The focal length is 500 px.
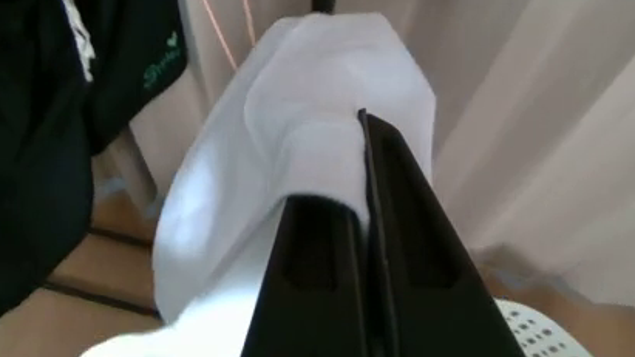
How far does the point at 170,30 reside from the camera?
755 mm

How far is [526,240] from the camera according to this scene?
3.689 ft

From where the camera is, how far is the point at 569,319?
4.312 ft

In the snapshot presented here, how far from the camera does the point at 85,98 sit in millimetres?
661

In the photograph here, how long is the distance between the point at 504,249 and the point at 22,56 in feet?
3.46

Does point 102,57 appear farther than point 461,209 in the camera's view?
No

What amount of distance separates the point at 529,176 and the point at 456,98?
235 mm

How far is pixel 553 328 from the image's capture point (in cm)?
98.7

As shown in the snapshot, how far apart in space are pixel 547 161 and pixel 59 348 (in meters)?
1.14

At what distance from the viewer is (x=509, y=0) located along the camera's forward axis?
0.58 m

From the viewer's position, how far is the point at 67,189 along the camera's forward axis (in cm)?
68.5

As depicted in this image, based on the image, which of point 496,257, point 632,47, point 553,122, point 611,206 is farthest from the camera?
point 496,257

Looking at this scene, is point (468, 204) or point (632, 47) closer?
point (632, 47)

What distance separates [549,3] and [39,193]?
68.0 cm

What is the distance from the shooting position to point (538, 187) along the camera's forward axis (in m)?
0.90

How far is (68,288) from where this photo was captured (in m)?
1.27

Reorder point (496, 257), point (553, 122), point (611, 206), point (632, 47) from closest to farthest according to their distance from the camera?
point (632, 47), point (553, 122), point (611, 206), point (496, 257)

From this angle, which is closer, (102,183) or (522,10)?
(522,10)

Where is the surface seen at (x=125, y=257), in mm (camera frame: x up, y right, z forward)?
(-208, -501, 1319)

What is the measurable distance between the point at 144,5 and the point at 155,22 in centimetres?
4.2

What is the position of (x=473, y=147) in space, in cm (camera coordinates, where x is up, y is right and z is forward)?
(5.4, 27.6, 87.8)

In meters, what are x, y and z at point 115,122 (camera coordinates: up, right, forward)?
(0.084, -0.306, 0.754)

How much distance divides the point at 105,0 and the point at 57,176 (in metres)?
0.24
